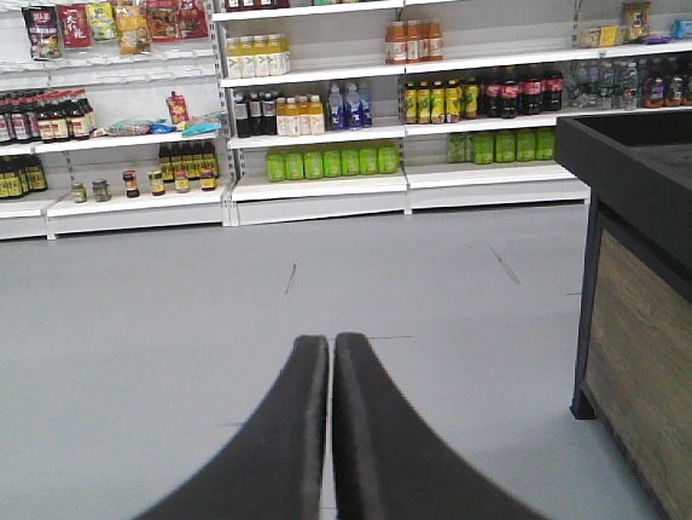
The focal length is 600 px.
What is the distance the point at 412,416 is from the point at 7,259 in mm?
3072

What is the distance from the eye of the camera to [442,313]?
6.641 ft

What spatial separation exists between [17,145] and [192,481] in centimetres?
328.6

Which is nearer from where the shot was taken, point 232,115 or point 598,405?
point 598,405

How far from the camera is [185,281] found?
2.388 meters

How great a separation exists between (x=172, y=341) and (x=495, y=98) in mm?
1901

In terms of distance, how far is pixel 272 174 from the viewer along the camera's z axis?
3.051 m

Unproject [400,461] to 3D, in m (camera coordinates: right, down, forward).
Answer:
(0.007, 0.025, 0.076)

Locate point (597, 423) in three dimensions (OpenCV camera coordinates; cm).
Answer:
(60.3, 39.3, 149.5)

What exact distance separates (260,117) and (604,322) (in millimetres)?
2055

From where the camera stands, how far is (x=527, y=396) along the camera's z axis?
1606 millimetres

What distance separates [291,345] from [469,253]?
94.1 centimetres

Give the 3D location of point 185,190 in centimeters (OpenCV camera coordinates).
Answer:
(-82.2, -35.5, 302.0)

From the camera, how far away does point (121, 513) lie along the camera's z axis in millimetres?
1315

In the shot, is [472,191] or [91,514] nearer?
[91,514]

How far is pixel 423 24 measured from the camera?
2808 millimetres

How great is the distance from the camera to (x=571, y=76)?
9.876 feet

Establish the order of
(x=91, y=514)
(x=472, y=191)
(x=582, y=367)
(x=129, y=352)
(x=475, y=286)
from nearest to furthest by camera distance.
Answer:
(x=91, y=514) < (x=582, y=367) < (x=129, y=352) < (x=475, y=286) < (x=472, y=191)

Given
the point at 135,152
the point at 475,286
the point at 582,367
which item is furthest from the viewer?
the point at 135,152

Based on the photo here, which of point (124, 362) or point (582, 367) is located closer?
point (582, 367)

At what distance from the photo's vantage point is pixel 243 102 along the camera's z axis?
287.8cm

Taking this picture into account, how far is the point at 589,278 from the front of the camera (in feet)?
4.525

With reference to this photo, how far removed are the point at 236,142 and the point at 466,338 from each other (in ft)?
5.216
